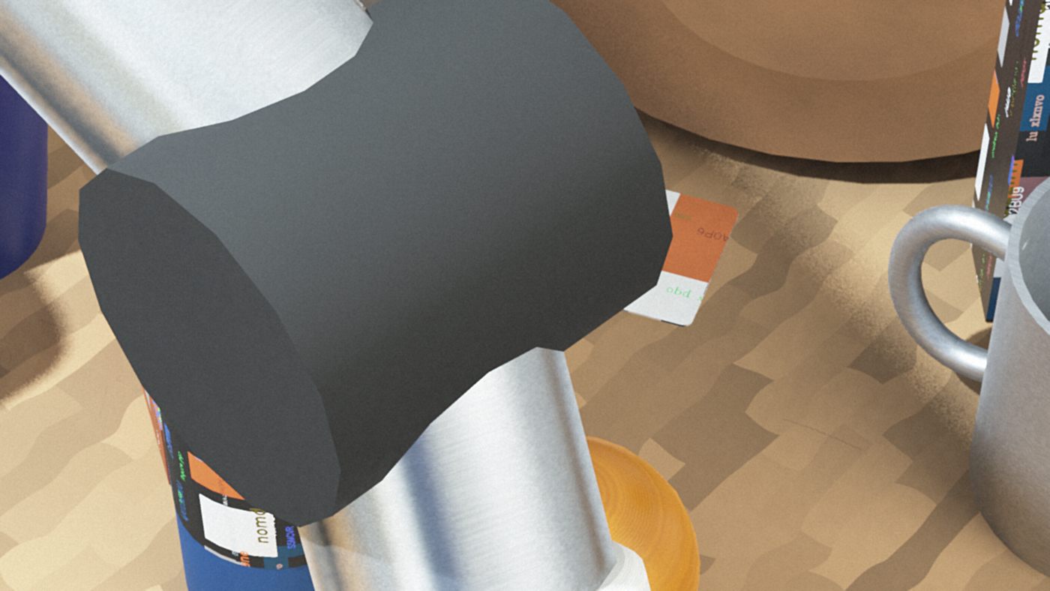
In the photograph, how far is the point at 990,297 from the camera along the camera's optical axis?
0.88 metres

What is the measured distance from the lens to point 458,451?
0.50 m

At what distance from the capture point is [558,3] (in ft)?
3.18

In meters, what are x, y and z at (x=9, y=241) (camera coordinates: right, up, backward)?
(-0.161, 0.017, -0.893)

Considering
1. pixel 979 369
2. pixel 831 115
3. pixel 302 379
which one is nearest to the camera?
pixel 302 379

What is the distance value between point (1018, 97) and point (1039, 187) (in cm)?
3.9

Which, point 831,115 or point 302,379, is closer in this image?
point 302,379

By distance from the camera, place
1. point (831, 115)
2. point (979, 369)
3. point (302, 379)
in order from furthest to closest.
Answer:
point (831, 115)
point (979, 369)
point (302, 379)

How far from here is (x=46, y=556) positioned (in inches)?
32.71

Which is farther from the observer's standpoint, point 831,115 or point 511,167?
point 831,115

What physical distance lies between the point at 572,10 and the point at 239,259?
510 millimetres

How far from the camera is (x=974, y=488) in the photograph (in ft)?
2.77

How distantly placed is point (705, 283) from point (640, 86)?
0.258ft

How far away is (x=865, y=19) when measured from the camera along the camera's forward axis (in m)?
0.98

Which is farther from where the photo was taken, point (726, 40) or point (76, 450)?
point (726, 40)

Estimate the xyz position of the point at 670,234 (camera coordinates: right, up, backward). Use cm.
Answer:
(2.6, 1.1, -51.8)

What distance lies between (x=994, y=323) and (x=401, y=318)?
359 millimetres

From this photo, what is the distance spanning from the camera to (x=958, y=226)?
80.9 centimetres

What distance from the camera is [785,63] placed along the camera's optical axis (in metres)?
0.96

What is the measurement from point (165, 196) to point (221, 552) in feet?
1.03

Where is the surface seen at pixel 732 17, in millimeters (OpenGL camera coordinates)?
(71, 95, -979)

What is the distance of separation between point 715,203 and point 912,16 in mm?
111

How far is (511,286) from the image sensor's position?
49.4cm
